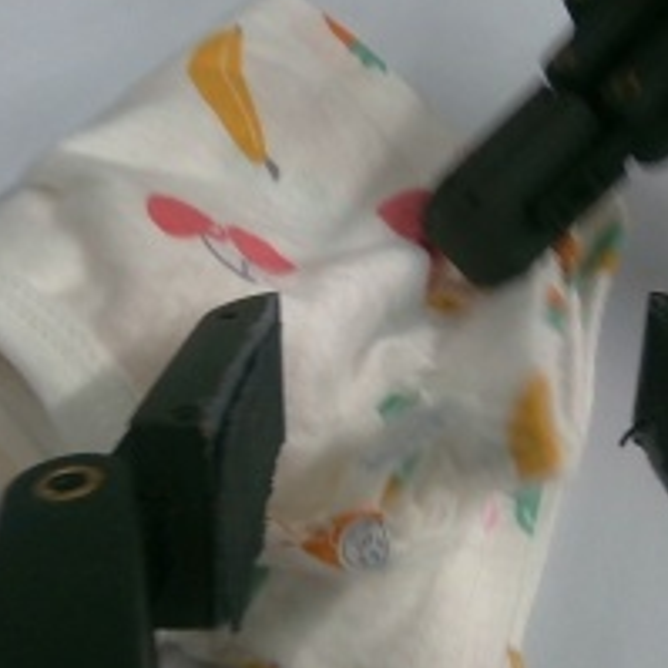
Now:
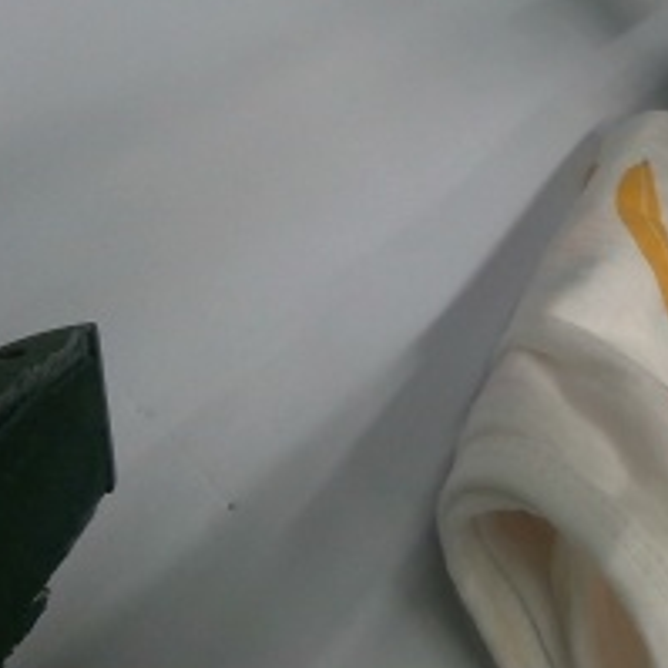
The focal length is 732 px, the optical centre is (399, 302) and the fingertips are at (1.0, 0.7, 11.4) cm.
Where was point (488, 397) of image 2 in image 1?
out of view
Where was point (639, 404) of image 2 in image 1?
[102, 204]
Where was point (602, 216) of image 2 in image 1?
[169, 69]
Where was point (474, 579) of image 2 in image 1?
out of view
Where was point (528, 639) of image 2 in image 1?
[12, 434]
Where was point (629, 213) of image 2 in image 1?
[198, 66]
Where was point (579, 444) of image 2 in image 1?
[26, 250]
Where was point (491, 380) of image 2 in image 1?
out of view
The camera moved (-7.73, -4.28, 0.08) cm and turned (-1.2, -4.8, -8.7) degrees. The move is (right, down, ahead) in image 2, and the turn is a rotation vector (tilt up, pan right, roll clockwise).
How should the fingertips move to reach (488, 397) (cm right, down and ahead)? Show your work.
Same point in image 1: out of view, so can't triangulate
Depth by eye ≈ 13.1 cm
Right of the camera = (x - centre x) · depth / focal length = (488 - 399) · 13.1 / 732 = 1.6 cm
Down from the camera = (y - centre y) · depth / focal length = (397 - 302) · 13.1 / 732 = 1.7 cm
Offset = (right, down, depth) - fingertips = (1.6, 1.7, 13.1) - (1.0, 0.7, 11.4) = (0.6, 1.0, 1.7) cm
Would the fingertips close on that exact spot? maybe
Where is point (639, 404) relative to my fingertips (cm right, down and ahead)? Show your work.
Same point in image 1: (102, 204)
Lens distortion: small
Without the rotation = (102, 204) rotated by (1.2, 4.8, 8.7) degrees = (189, 153)
Parallax in x = 189 - 639 = -450 px
Pixels from centre = 189 - 399 = -210 px
Depth = (focal length · move right - pixels from centre · move ahead) / parallax = (732 · (-7.73) - (-210) · 0.08) / (-450) = (-5658.36 - (-16.8)) / (-450) = -5641.56 / (-450) = 12.5 cm
Right of the camera = (x - centre x) · depth / focal length = (639 - 399) · 12.5 / 732 = 4.1 cm
Down from the camera = (y - centre y) · depth / focal length = (404 - 302) · 12.5 / 732 = 1.7 cm
Offset = (right, down, depth) - fingertips = (4.1, 1.7, 12.5) - (1.0, 0.7, 11.4) = (3.1, 1.0, 1.1) cm
Would the fingertips close on that exact spot? maybe
